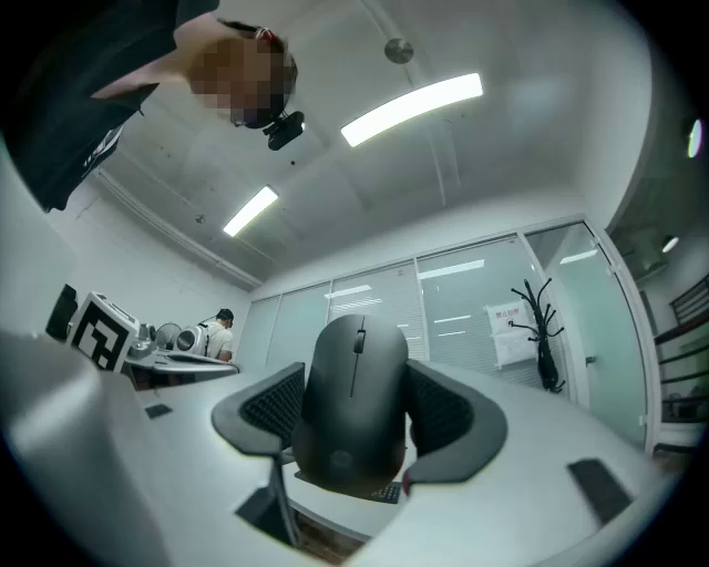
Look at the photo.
Operator: What distance is point (456,349) from the camera at?
Robot: 3.7 feet
Operator: Which has the larger distance to the camera, point (307,353) or the black mouse at (352,388)?
Robot: Point (307,353)
Operator: What's the depth to point (425,247)?
Robot: 5.3 feet
Operator: How far apart are point (307,353) and the black mouse at (352,388) in real space, point to point?
Robot: 6.5 feet
Operator: what depth is point (407,157) at
Robot: 5.9 feet
